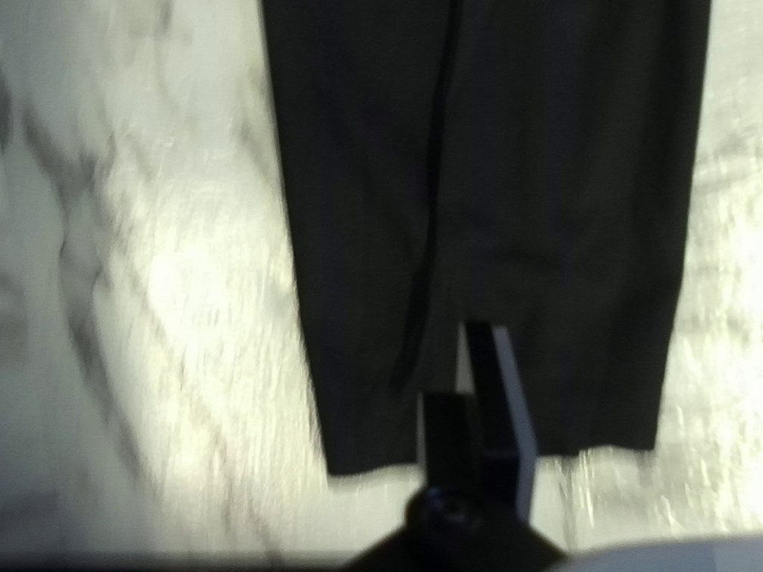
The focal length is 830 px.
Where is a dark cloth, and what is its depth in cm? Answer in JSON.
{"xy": [486, 57], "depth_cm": 39.7}
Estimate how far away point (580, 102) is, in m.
0.40
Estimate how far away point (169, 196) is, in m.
0.43
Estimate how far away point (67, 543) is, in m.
0.49
